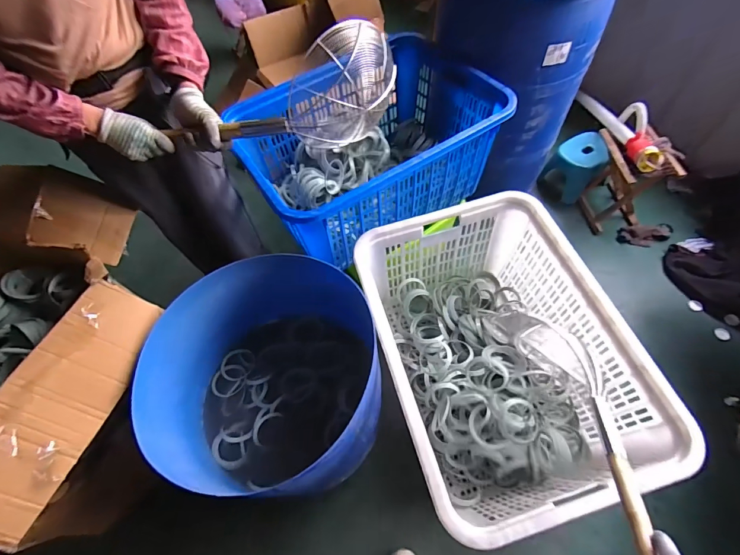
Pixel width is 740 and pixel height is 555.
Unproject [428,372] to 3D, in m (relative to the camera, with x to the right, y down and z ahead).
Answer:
(0.186, 0.298, 1.175)

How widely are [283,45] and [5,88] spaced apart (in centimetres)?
142.3

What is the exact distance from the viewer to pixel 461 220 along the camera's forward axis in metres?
1.154

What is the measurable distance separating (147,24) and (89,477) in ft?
4.057

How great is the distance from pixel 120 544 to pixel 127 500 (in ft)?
0.398

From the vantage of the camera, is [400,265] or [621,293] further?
[621,293]

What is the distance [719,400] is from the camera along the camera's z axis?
1.222 metres

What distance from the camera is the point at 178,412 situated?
100.9 cm

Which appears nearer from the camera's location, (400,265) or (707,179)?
(400,265)

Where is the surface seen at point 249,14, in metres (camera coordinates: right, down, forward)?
(-0.692, -1.507, 2.137)

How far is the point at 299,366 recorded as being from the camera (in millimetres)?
1227

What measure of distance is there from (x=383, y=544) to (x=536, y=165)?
4.909 ft

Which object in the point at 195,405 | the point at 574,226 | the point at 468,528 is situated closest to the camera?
the point at 468,528

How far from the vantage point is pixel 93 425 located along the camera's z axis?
84.8 centimetres

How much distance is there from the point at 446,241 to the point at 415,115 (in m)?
0.592

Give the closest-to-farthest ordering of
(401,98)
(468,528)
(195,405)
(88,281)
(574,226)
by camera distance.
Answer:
(468,528) → (88,281) → (195,405) → (401,98) → (574,226)

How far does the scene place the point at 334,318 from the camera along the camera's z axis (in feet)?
3.995

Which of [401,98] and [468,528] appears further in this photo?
[401,98]

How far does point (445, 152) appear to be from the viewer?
105.2 cm

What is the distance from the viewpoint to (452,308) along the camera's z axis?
124.9cm

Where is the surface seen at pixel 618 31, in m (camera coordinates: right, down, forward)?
(1.121, -1.113, 1.684)

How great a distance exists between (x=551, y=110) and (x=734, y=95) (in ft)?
2.428

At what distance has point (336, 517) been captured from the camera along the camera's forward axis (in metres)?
1.197
